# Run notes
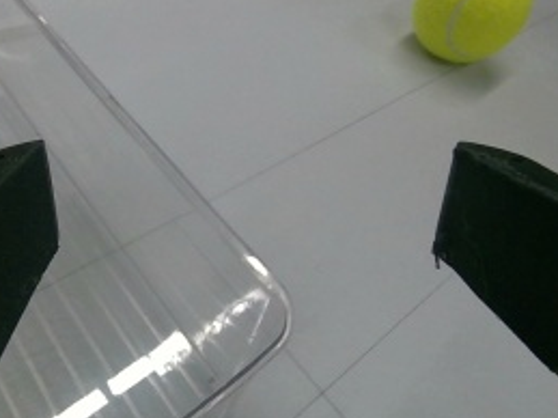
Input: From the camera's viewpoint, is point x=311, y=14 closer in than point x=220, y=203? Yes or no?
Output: No
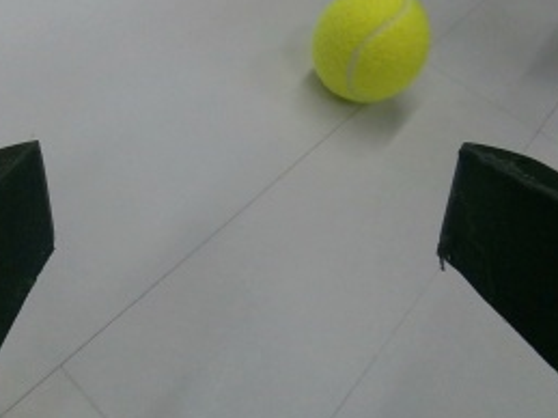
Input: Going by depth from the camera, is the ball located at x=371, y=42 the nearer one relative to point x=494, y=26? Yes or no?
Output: Yes
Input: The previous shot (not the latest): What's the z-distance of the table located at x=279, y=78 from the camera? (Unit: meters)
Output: 0.283
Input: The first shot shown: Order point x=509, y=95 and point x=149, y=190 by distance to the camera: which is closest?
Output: point x=149, y=190
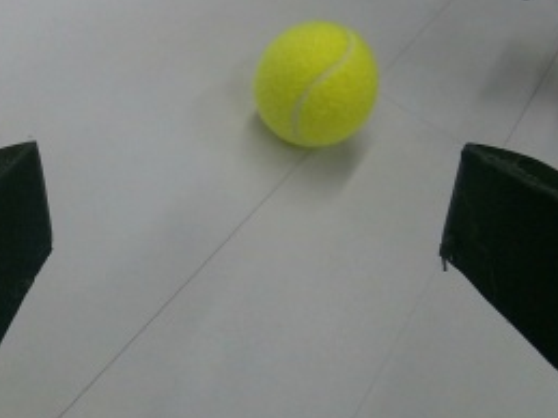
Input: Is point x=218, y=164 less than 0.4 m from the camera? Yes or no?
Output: Yes
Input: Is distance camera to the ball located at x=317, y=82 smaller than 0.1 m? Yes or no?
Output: No
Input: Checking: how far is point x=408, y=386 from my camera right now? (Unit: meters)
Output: 0.216
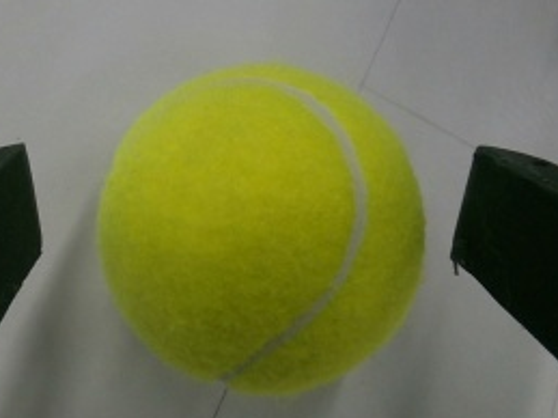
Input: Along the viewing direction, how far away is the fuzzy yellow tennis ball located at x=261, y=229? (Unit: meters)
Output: 0.070
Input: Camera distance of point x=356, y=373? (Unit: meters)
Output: 0.136
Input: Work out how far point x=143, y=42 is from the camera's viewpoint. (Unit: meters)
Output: 0.140
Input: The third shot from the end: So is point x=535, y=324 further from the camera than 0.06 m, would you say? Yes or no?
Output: Yes
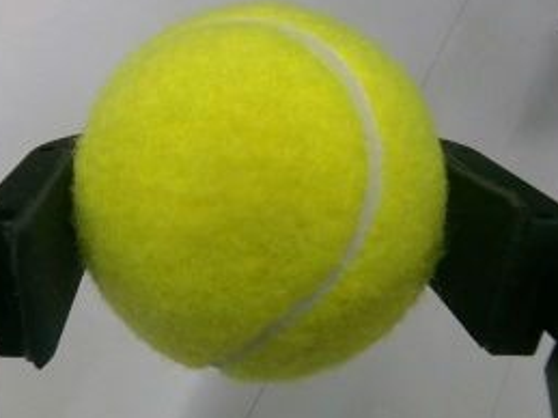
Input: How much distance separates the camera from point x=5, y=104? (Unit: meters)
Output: 0.254
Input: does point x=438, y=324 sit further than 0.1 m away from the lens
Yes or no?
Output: Yes
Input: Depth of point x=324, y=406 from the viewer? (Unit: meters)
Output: 0.212
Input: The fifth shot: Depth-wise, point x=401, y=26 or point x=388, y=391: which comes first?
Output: point x=388, y=391
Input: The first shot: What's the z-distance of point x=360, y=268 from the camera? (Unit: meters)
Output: 0.208
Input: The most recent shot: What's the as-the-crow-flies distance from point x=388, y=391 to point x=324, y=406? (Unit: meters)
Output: 0.030
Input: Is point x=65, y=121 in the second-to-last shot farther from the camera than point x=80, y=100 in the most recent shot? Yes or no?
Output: No
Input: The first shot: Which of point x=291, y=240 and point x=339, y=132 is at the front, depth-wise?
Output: point x=291, y=240
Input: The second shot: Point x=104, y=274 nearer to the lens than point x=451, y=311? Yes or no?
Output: Yes
